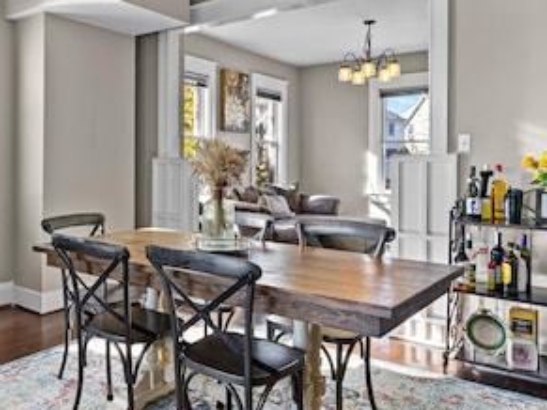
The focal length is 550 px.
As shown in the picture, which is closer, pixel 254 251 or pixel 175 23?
pixel 254 251

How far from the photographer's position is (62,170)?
415cm

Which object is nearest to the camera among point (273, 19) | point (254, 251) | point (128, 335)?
point (128, 335)

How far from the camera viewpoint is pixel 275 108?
879 centimetres

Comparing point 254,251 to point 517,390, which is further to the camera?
point 517,390

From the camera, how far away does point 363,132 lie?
8.88 meters

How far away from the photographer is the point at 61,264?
2355mm

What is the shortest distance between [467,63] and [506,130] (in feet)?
1.60

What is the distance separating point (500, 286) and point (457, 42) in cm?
153

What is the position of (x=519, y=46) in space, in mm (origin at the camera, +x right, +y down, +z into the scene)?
(1415, -960, 3589)

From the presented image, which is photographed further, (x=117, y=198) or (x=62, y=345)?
(x=117, y=198)

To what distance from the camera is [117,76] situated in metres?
4.62

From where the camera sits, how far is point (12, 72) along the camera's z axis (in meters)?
4.13

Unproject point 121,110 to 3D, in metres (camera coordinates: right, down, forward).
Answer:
(-1.37, -0.85, 4.67)

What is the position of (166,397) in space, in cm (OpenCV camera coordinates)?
(-54, 94, 269)

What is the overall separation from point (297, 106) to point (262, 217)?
633 cm

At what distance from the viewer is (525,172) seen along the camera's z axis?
3.63 m

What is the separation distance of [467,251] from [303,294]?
1972 mm

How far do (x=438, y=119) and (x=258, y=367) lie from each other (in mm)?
2416

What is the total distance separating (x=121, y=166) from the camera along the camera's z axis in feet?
15.4

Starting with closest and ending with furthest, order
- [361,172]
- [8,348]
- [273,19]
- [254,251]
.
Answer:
[254,251] → [8,348] → [273,19] → [361,172]

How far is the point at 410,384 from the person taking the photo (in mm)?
3171

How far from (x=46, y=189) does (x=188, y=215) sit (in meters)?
1.34
